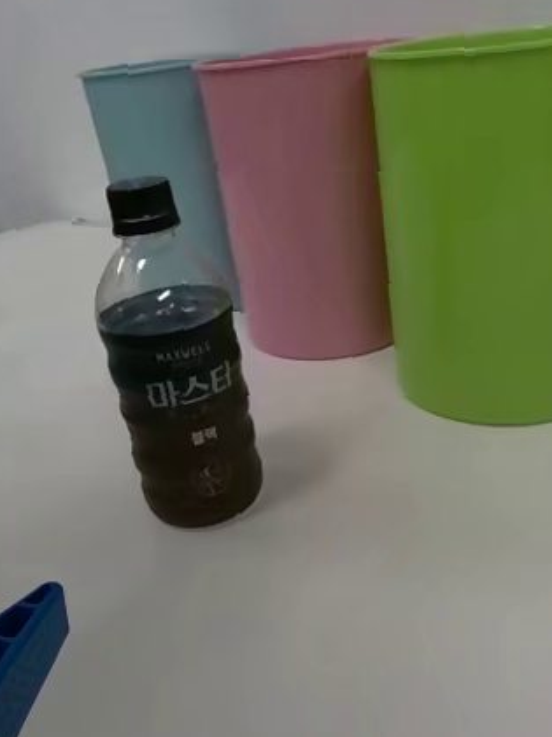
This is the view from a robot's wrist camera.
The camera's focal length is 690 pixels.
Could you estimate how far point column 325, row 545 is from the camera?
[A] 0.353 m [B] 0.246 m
[A]
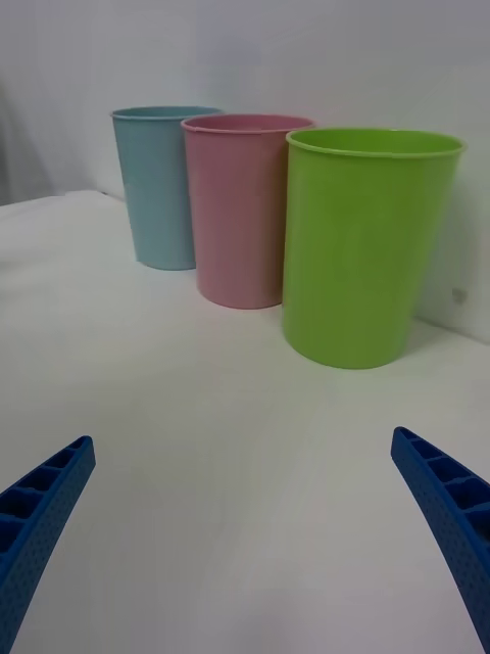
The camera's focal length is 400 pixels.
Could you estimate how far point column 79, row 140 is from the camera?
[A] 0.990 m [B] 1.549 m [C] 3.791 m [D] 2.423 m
[A]
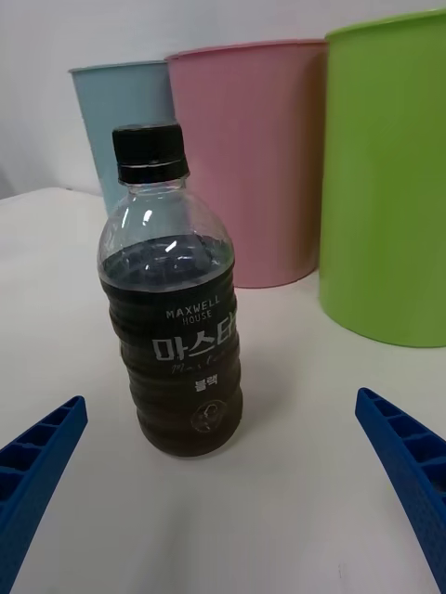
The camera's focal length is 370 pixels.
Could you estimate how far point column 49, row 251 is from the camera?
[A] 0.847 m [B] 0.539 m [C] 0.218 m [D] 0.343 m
[B]
